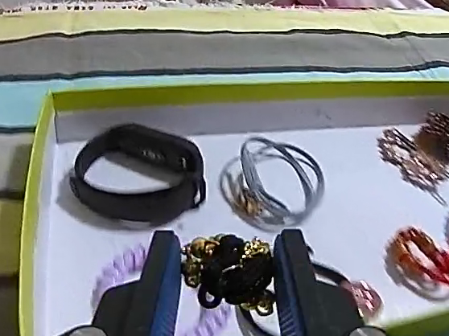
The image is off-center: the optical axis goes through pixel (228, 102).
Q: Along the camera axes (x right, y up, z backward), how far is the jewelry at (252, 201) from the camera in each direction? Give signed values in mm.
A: (14, -41, -241)
